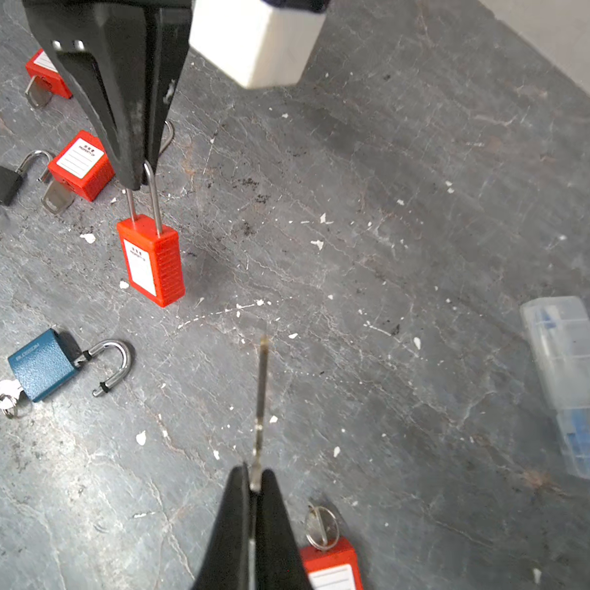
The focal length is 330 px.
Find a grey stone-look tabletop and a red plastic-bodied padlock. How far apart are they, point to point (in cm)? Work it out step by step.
Grey stone-look tabletop: pixel (363, 179), depth ≈ 31.4 cm
Red plastic-bodied padlock: pixel (153, 260), depth ≈ 19.8 cm
Gap across the image ≈ 18.3 cm
Depth gap = 31.4 − 19.8 = 11.6 cm
Distance = √(gap across the image² + depth gap²) = √(18.3² + 11.6²) = 21.7 cm
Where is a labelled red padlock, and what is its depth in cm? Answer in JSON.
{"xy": [81, 163], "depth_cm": 28.1}
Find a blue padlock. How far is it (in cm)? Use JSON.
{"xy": [44, 366], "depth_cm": 23.8}
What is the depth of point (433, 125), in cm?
33.7
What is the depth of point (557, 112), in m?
0.35
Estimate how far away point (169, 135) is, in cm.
31.5
